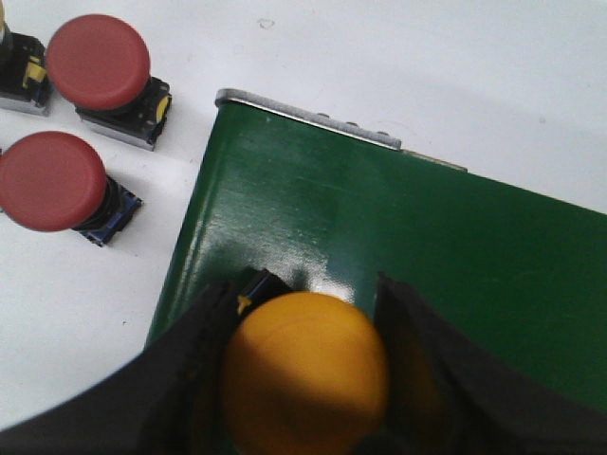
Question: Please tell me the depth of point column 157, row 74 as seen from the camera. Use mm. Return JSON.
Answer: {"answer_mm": 259}

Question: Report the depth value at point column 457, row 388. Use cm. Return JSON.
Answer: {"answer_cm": 7.7}

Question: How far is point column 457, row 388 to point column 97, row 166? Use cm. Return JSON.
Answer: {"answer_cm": 14.9}

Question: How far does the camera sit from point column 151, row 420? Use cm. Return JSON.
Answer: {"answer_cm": 6.5}

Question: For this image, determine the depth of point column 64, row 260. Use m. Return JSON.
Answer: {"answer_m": 0.238}

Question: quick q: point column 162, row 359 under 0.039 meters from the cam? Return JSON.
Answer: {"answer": false}

